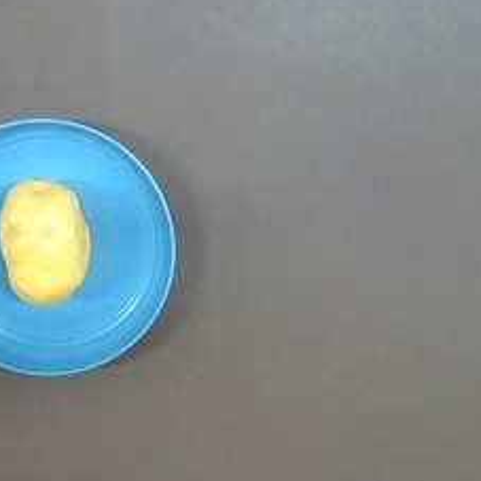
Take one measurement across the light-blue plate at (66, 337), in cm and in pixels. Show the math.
Real size ≈ 19.5 cm
Edge pixels: (45, 119), (45, 373)
Apparent size = 373 - 119 = 254 px
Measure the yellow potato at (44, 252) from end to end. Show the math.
Real size ≈ 8.8 cm
Edge pixels: (44, 181), (44, 304)
Apparent size = 304 - 181 = 123 px
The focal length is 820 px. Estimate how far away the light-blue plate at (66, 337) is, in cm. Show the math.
Distance = focal length * real size / apparent size = 820 * 19.5 / 254 = 63.0 cm
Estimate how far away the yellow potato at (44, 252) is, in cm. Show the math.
Distance = focal length * real size / apparent size = 820 * 8.8 / 123 = 58.7 cm
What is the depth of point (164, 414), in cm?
65.6
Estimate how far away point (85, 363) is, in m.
0.63
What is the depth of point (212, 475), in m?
0.66
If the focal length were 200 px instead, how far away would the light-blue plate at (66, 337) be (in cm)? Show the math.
Distance = focal length * real size / apparent size = 200 * 19.5 / 254 = 15.4 cm
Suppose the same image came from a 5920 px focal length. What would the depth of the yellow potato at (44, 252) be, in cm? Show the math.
Distance = focal length * real size / apparent size = 5920 * 8.8 / 123 = 423.5 cm
